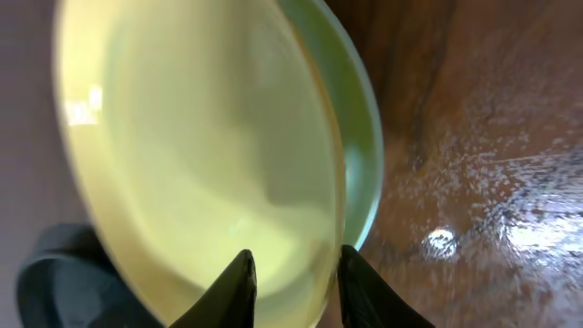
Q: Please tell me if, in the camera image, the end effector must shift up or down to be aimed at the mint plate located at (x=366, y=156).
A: Looks like up.
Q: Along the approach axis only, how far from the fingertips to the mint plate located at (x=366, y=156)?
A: Looks like 0.048 m.
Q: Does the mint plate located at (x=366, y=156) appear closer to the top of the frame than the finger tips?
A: Yes.
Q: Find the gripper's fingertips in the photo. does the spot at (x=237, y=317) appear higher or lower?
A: In the photo, the spot at (x=237, y=317) appears lower than the gripper's fingertips.
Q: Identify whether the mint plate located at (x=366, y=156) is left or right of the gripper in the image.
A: Right for the mint plate located at (x=366, y=156).
